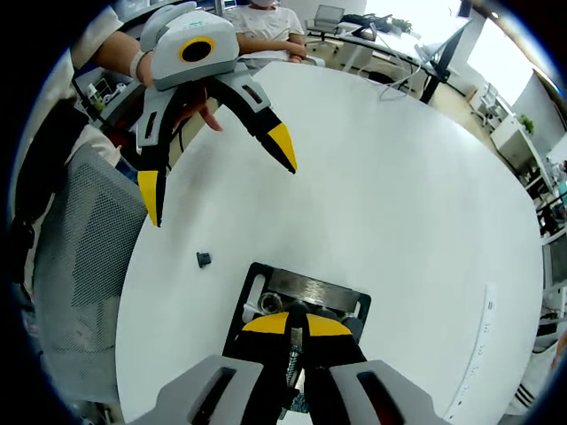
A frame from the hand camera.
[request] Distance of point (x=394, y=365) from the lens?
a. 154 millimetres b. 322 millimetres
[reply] a. 154 millimetres
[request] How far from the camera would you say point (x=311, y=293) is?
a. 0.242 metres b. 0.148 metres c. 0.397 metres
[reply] b. 0.148 metres
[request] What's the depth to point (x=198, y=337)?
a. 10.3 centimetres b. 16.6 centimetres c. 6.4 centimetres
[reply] b. 16.6 centimetres
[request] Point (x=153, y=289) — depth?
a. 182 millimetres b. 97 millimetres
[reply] a. 182 millimetres
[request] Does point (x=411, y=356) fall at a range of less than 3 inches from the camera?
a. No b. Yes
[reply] a. No
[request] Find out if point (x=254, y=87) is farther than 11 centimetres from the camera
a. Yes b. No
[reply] a. Yes
